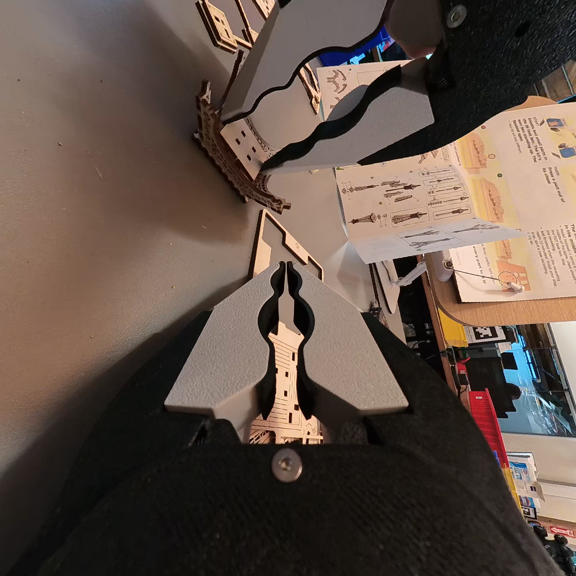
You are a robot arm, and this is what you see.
depth from camera for the surface at 290,152
Report lengths in inches. Digits only.

6.1

Which is farther away in this picture, the surface at 22,293 or the surface at 355,34?

surface at 355,34

I'd like to know which is nearer the camera: the surface at 436,184 or the surface at 309,254.

surface at 309,254

